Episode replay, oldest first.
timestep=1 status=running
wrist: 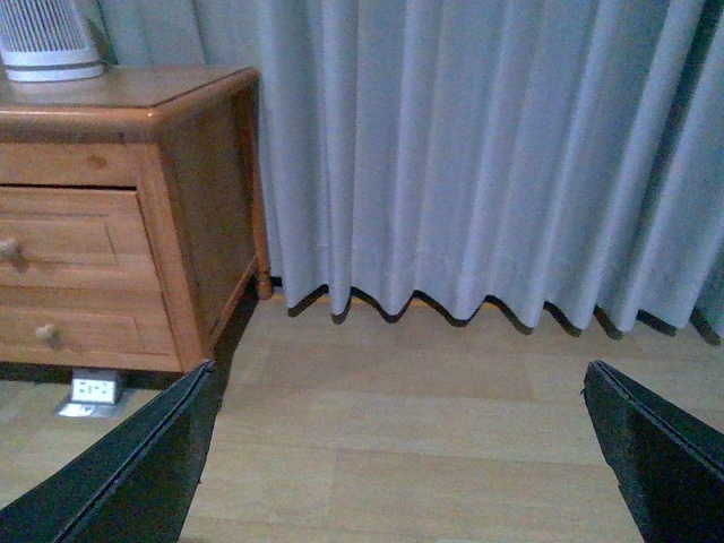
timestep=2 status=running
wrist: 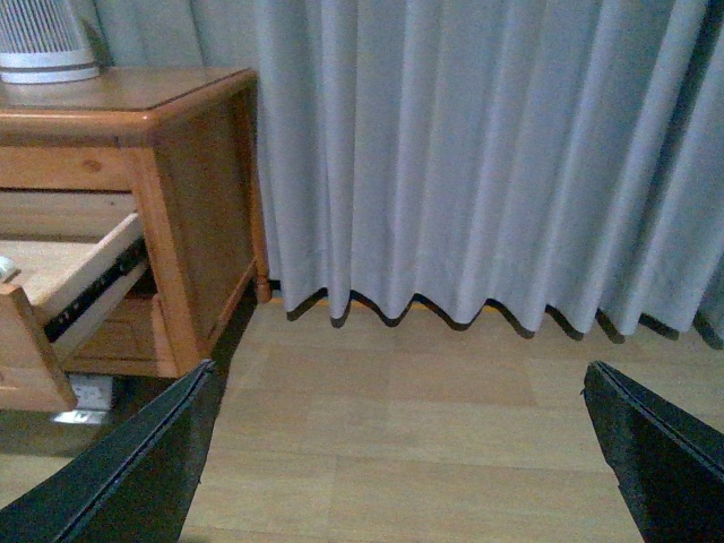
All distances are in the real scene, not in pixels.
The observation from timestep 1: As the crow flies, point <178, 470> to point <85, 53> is eighty centimetres.
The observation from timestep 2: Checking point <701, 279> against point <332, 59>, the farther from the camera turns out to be point <701, 279>.
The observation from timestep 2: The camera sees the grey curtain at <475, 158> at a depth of eighty centimetres.
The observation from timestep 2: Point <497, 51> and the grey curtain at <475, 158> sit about seventeen centimetres from each other.
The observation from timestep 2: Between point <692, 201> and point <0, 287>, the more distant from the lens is point <692, 201>.
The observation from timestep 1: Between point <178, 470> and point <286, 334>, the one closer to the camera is point <178, 470>.
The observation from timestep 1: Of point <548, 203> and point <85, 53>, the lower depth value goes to point <85, 53>.
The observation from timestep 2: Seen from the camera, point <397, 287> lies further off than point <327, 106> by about eighteen centimetres.
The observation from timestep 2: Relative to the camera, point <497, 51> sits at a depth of seventy centimetres.
